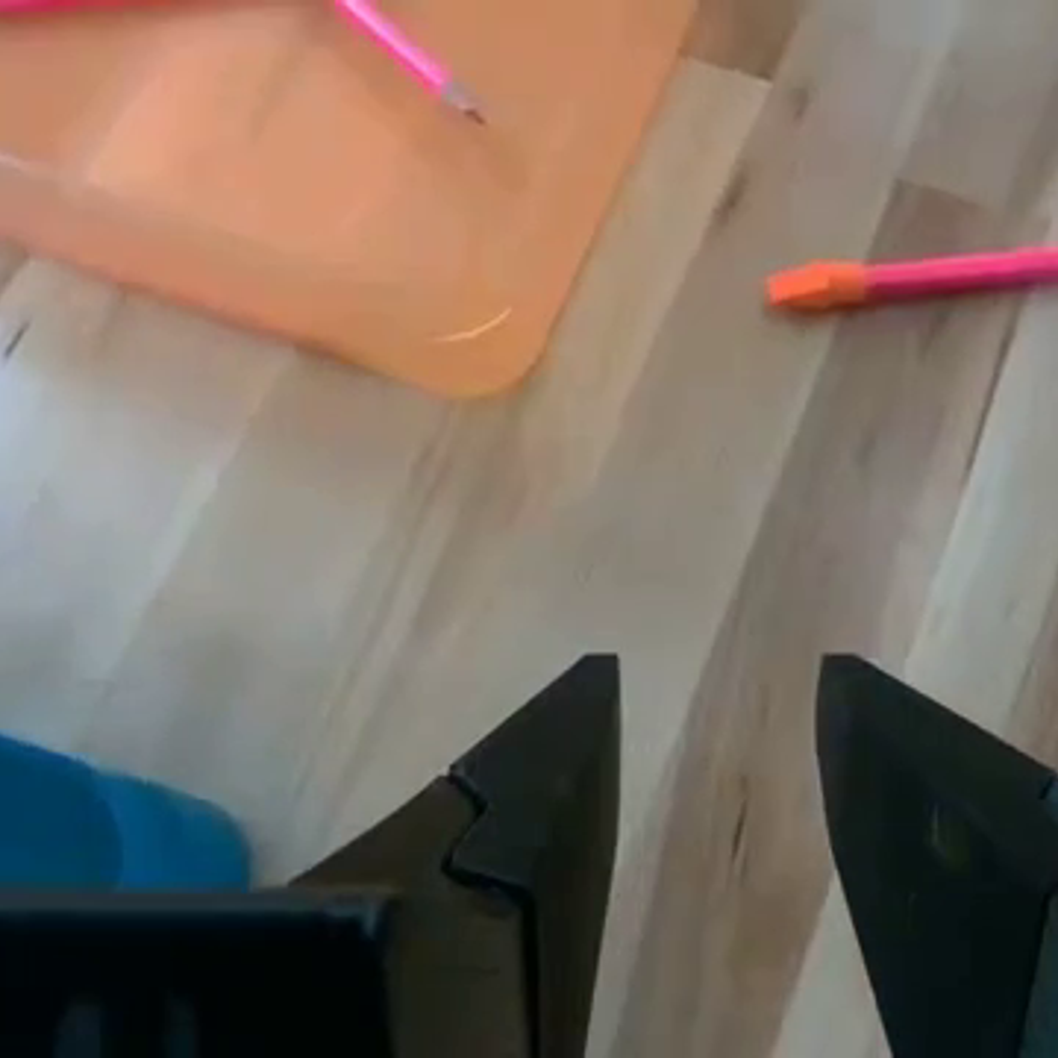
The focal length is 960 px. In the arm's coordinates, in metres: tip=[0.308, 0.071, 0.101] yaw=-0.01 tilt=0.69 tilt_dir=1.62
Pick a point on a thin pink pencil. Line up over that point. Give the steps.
Thin pink pencil: pixel (409, 48)
Spot straight below the gripper: (720, 787)
Gap right in the picture ≈ -0.087 m
Gap up in the picture ≈ 0.215 m
Picture right, in the arm's axes = (cos(yaw), sin(yaw)) = (cos(-0.01), sin(-0.01)) = (1.000, -0.010)
Picture up, in the arm's axes = (-sin(yaw), cos(yaw)) = (0.010, 1.000)
Move = gap right × picture right + gap up × picture up = -0.087 × (1.000, -0.010) + 0.215 × (0.010, 1.000) = (-0.085, 0.216) m
New position = tip + move = (0.308, 0.071) + (-0.085, 0.216) = (0.223, 0.287) m
Length of the move = √((-0.085)² + 0.216²) = 0.232 m
Lined up already (within 0.02 m)? 0.232 ≥ 0.02, so no
